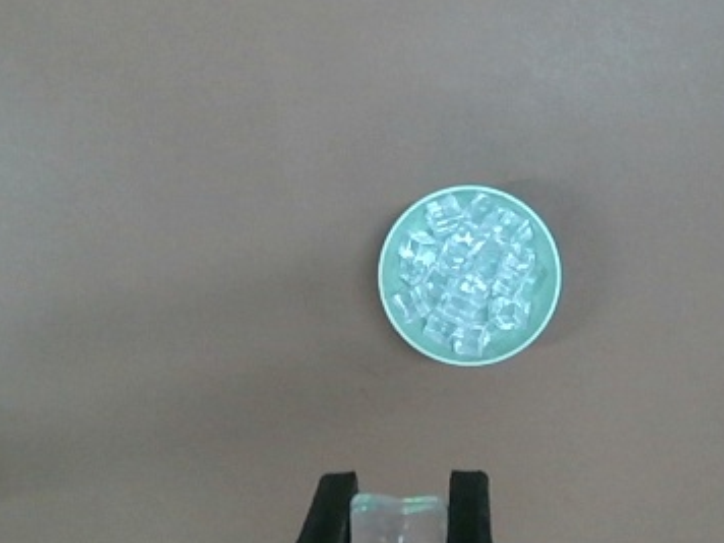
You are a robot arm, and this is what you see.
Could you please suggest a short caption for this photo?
Clear cubes seen from above

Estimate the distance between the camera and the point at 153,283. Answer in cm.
66.6

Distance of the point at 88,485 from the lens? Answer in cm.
70.6

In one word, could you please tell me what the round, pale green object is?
Bowl

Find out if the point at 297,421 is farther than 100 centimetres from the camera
no

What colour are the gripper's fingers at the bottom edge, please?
The gripper's fingers are black.

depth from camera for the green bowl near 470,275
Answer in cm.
58.5

